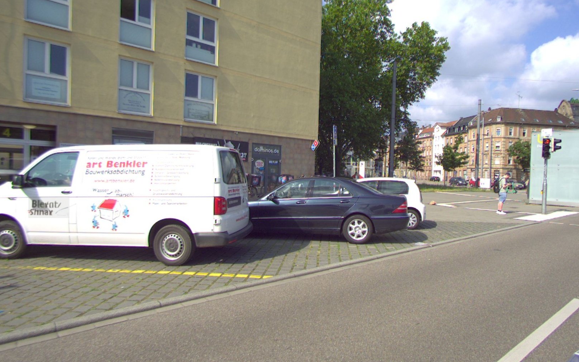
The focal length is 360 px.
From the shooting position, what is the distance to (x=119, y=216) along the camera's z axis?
18.3 ft

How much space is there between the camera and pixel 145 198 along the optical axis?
5.56 m

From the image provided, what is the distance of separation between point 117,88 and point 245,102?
599cm

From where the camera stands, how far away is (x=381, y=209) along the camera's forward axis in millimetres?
7616

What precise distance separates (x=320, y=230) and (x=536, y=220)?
9.52 m

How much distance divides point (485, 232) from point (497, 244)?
1821 millimetres

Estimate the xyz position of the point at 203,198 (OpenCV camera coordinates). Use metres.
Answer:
(-1.32, 0.25, 5.56)

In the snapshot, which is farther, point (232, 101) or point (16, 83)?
point (232, 101)

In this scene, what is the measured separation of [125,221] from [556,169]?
22770 millimetres

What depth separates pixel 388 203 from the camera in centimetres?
763

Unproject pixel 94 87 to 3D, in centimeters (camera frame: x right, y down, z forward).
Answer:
(-756, -347, 1405)

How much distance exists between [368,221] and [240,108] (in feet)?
39.9

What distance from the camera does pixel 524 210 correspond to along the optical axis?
1604cm

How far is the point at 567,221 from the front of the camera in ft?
41.3

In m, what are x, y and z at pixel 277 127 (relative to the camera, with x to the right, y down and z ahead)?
(-0.63, -2.83, 19.63)

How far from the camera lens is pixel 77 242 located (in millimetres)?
5673

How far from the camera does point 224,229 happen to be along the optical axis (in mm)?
6290

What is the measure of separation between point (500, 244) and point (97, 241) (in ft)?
26.4

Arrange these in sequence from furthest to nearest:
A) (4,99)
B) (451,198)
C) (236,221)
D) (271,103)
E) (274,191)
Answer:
(451,198) → (271,103) → (4,99) → (274,191) → (236,221)

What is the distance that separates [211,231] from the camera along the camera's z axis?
5.78 m

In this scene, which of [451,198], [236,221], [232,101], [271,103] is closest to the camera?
[236,221]

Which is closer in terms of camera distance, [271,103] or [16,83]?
[16,83]

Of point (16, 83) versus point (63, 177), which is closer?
point (63, 177)
